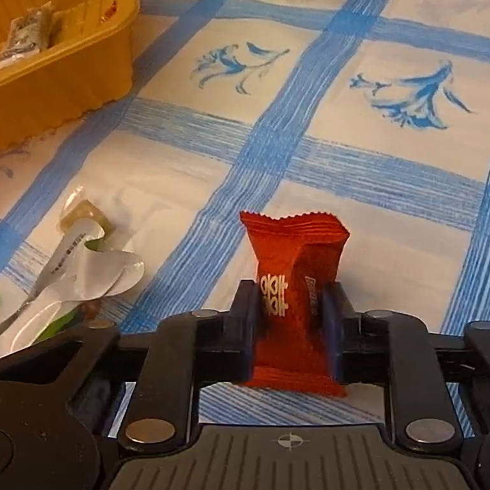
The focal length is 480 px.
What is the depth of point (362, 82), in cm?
25.7
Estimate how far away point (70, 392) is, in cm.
6.3
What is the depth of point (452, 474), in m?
0.048
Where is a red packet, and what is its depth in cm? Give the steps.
Location: (299, 248)
Edges: (293, 390), (294, 217)
Size in pixels = √((294 − 293)² + (390 − 217)²) = 173 px
Physical size ≈ 5.3 cm
Depth = focal length × physical size / size in pixels = 480 × 5.3 / 173 = 14.7 cm
